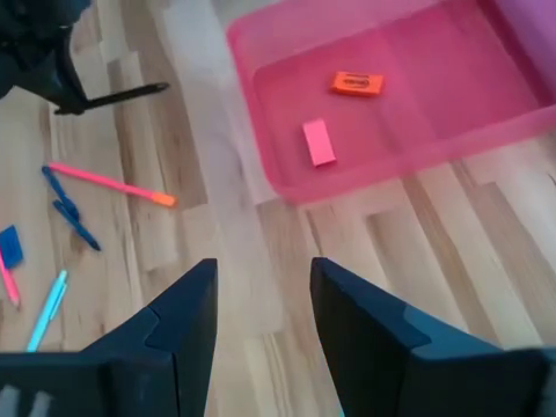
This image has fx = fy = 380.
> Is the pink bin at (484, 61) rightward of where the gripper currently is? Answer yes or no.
yes
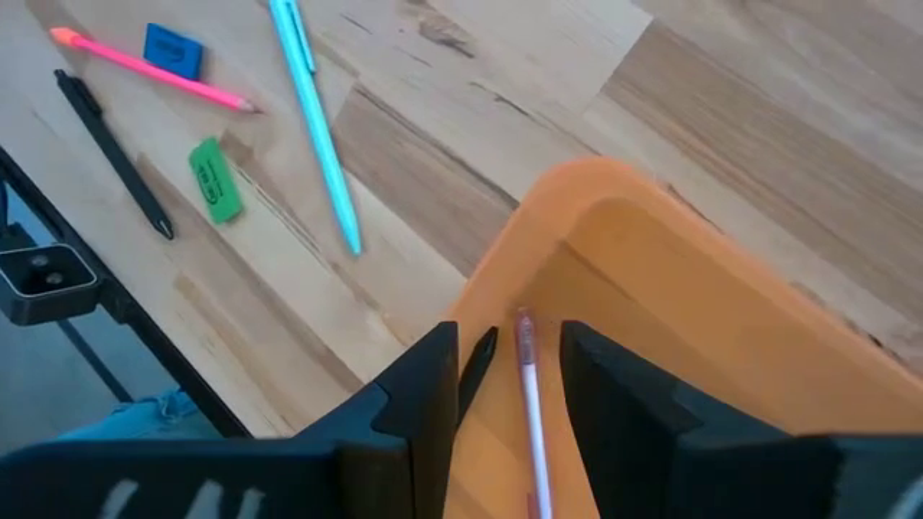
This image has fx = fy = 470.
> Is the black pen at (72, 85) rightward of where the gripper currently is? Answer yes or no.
no
